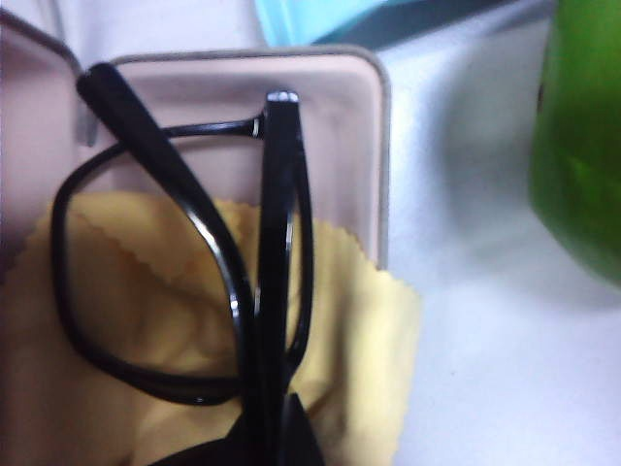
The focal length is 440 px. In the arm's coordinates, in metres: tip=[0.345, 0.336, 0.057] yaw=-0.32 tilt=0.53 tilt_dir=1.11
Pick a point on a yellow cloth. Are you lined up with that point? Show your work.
Yellow cloth: at (378, 340)
Where the gripper would land: (274, 403)
Error right in the image ≈ 0.025 m
Error up in the image ≈ 0.010 m
Image right, in the arm's axes = (cos(yaw), sin(yaw)) = (cos(-0.32), sin(-0.32)) = (0.949, -0.315)
Image up, in the arm's axes = (-sin(yaw), cos(yaw)) = (0.315, 0.949)
Move = error right × image right + error up × image up = 0.025 × (0.949, -0.315) + 0.010 × (0.315, 0.949) = (0.027, 0.002) m
New position = tip + move = (0.345, 0.336) + (0.027, 0.002) = (0.372, 0.338) m
Distance to move = √(0.027² + 0.002²) = 0.027 m
Lined up (within 0.02 m)? 0.027 ≥ 0.02, so no
